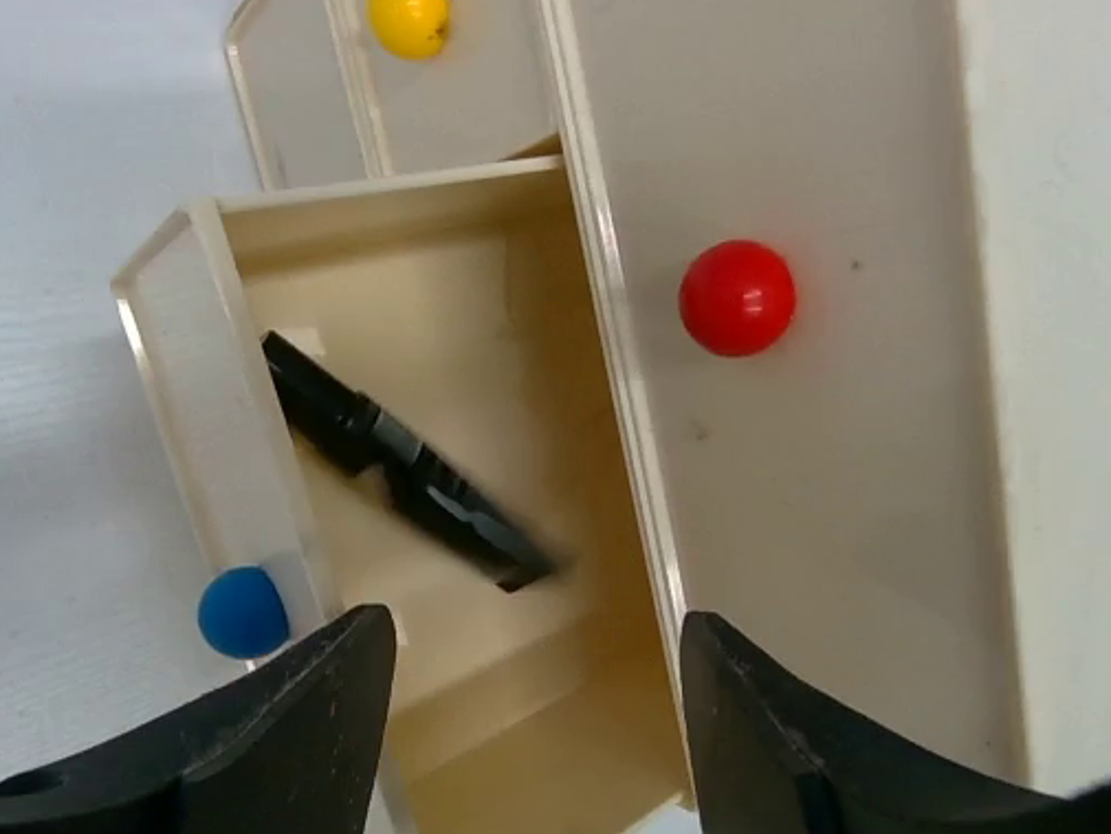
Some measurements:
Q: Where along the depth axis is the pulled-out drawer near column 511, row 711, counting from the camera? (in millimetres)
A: Around 242 millimetres.
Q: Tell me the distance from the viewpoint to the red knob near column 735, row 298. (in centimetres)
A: 13.9 centimetres.
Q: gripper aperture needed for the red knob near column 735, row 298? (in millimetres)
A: I'd put it at 20 millimetres.
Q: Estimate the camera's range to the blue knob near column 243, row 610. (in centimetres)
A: Around 16.5 centimetres.
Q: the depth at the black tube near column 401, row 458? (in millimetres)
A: It's roughly 184 millimetres from the lens.
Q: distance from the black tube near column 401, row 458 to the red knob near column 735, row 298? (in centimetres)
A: It comes to 8.1 centimetres.
